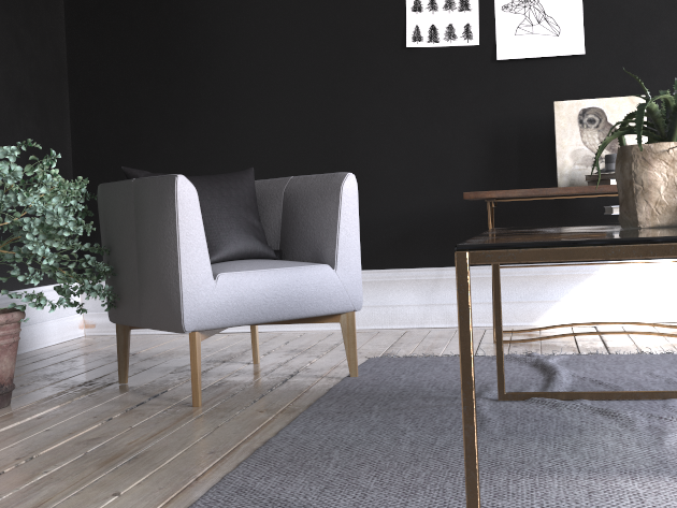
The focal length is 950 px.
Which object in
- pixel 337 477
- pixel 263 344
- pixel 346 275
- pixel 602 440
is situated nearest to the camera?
pixel 337 477

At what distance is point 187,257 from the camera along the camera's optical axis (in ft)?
10.6

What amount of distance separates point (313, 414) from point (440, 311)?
226 centimetres

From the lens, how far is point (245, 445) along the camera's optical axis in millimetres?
2681

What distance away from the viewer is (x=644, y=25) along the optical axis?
16.2ft

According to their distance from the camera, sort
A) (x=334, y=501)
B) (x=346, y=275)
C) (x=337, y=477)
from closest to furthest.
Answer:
1. (x=334, y=501)
2. (x=337, y=477)
3. (x=346, y=275)

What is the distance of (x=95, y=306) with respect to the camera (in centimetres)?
561

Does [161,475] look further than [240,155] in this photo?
No

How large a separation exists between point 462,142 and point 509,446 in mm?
2888

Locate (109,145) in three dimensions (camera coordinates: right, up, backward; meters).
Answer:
(-1.35, 0.64, -5.57)

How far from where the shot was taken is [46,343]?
17.0ft

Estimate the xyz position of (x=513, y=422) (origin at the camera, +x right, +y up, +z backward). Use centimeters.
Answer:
(51, -49, -277)

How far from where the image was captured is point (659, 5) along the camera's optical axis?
194 inches

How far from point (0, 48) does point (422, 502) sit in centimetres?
379

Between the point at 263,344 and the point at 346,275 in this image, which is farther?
the point at 263,344

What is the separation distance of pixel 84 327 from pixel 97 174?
90cm

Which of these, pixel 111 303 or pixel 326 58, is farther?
pixel 326 58

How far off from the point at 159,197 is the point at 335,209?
706 mm

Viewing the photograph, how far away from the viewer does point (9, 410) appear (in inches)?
132

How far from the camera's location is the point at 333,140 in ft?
17.4

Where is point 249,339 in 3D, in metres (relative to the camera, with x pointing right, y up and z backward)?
(-0.47, -0.45, -5.05)

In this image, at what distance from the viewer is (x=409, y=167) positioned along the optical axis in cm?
522

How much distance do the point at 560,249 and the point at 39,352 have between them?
3.86 metres
